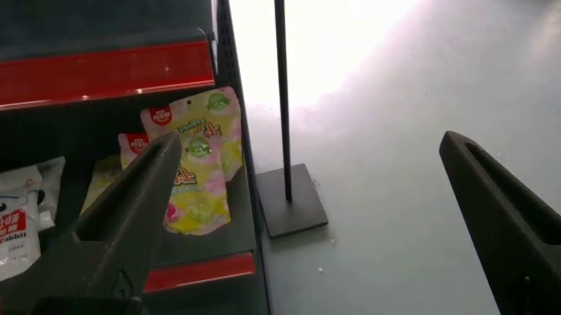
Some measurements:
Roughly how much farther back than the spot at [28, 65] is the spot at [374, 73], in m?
1.40

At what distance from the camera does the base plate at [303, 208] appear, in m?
1.20

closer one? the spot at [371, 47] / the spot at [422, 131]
spot at [422, 131]

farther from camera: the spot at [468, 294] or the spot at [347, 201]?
spot at [347, 201]

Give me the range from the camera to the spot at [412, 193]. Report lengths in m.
1.26

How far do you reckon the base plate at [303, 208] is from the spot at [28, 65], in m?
1.00

